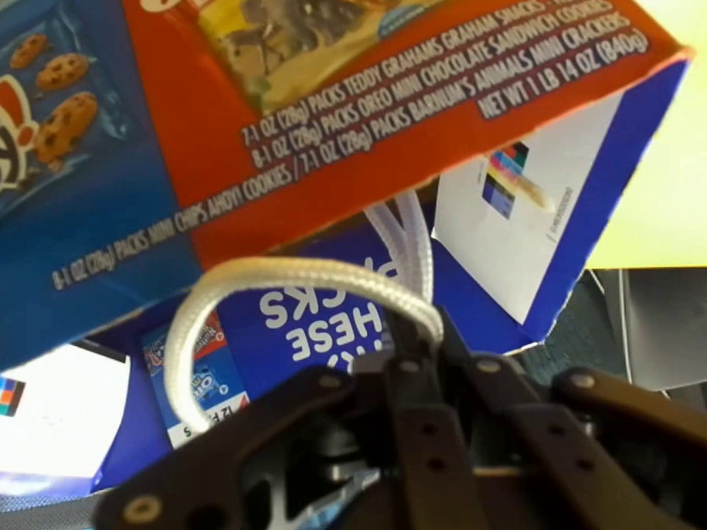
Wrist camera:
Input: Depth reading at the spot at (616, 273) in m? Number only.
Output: 1.033
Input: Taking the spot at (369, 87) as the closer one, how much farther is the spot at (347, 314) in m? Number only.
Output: 0.148
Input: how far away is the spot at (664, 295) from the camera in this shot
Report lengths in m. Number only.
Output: 1.170
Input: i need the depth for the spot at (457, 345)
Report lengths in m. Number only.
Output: 0.143
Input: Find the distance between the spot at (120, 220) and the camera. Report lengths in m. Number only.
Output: 0.146
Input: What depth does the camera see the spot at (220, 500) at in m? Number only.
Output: 0.086
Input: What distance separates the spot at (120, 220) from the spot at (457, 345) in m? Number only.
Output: 0.093
